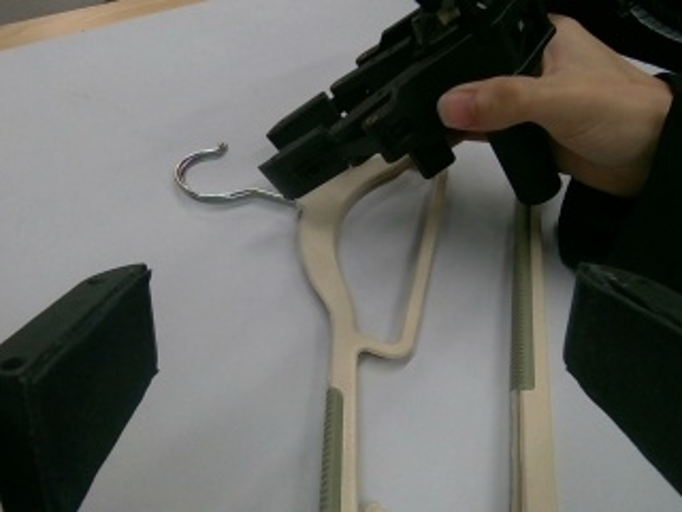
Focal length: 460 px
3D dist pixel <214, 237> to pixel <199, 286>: 33 mm
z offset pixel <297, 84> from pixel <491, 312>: 129 mm
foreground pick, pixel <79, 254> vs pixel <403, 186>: Pixel <79, 254>
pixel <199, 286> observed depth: 216 mm
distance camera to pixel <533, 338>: 220 mm
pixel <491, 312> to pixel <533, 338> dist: 22 mm
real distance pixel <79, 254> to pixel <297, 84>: 216 mm
